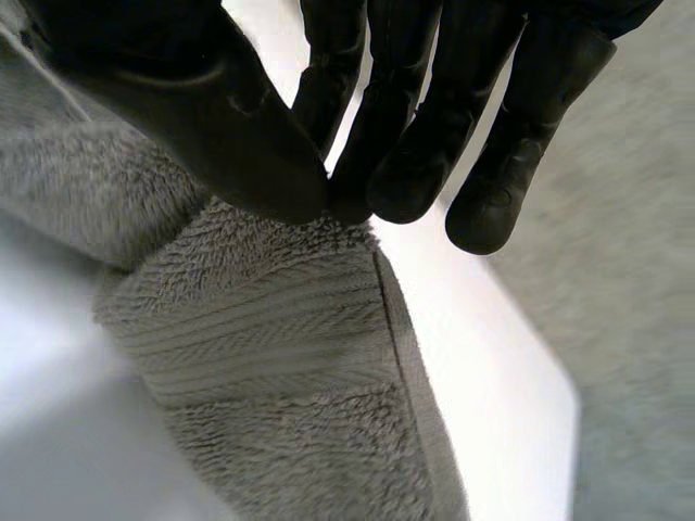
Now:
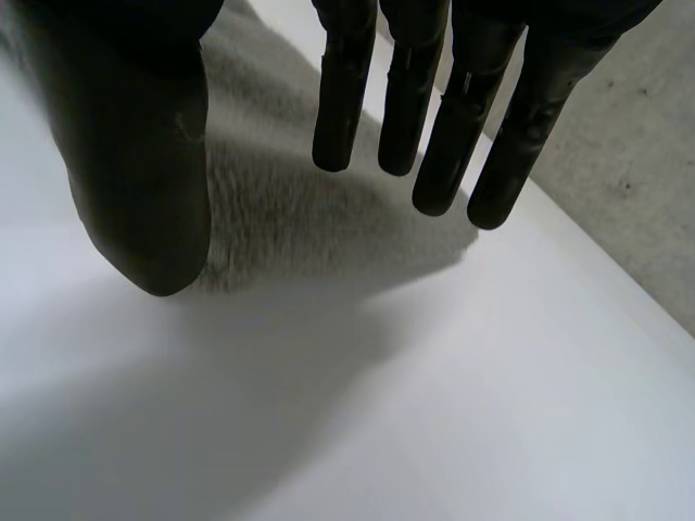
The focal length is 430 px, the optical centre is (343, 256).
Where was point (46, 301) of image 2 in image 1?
out of view
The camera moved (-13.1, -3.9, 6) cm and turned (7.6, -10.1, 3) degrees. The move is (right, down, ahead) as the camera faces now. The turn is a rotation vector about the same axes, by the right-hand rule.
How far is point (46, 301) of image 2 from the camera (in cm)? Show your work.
In image 1: out of view, so can't triangulate
Estimated depth ≈ 15.9 cm
